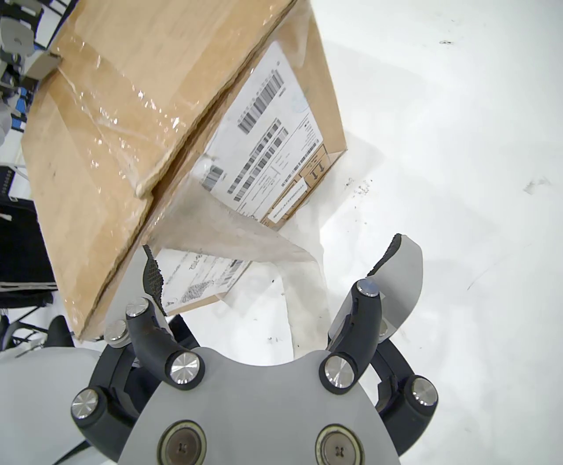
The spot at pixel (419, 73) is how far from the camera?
That's 0.196 metres.
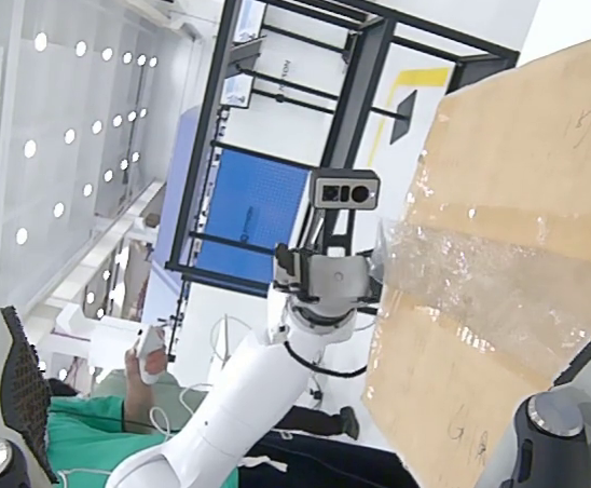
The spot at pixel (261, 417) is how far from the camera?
That's 0.594 metres.
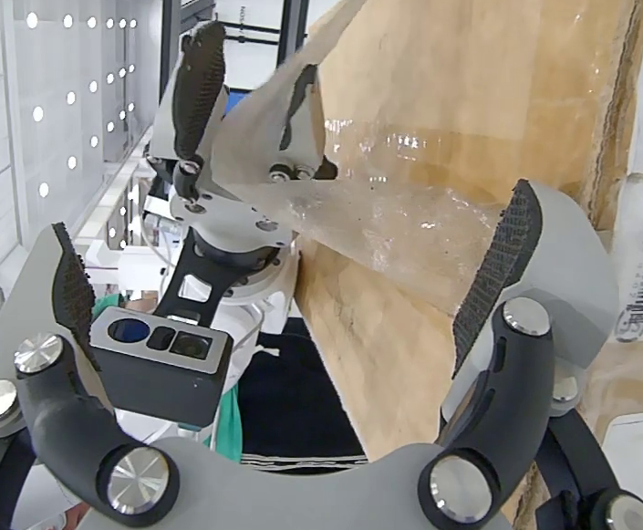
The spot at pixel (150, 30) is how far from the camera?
That's 5.768 metres.
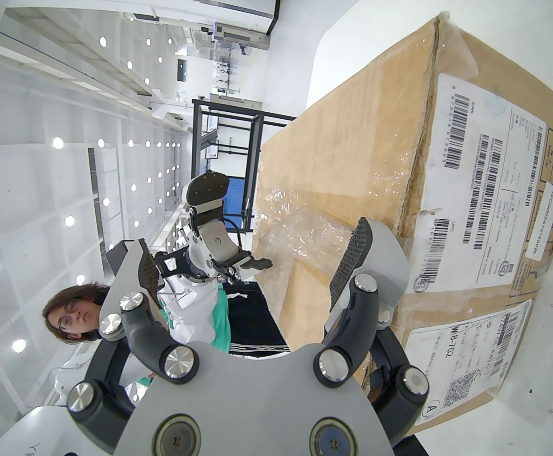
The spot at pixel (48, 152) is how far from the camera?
That's 3.635 metres.
